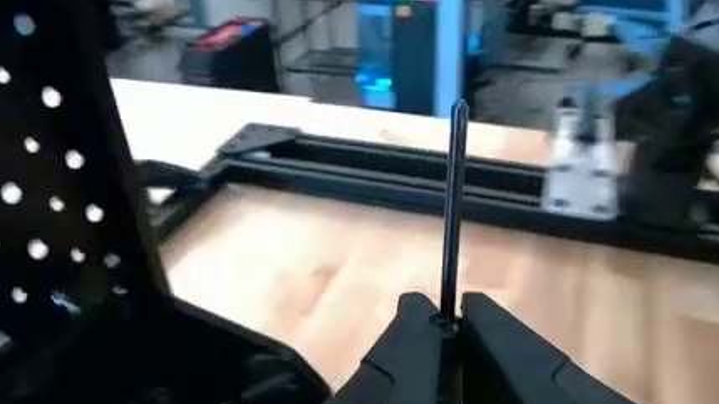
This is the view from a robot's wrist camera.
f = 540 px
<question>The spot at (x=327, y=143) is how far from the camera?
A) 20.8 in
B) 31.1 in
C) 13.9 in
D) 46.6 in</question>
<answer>A) 20.8 in</answer>
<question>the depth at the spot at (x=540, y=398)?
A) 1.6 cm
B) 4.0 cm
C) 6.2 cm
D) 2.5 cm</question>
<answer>C) 6.2 cm</answer>
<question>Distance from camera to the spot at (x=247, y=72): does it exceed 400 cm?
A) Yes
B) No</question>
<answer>B) No</answer>
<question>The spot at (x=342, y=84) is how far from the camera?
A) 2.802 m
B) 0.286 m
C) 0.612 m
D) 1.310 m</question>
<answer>A) 2.802 m</answer>
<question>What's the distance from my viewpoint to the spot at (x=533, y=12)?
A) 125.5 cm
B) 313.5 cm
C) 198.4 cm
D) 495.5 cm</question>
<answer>B) 313.5 cm</answer>
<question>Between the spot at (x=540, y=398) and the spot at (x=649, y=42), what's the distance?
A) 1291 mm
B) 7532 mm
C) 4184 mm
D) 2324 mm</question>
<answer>D) 2324 mm</answer>
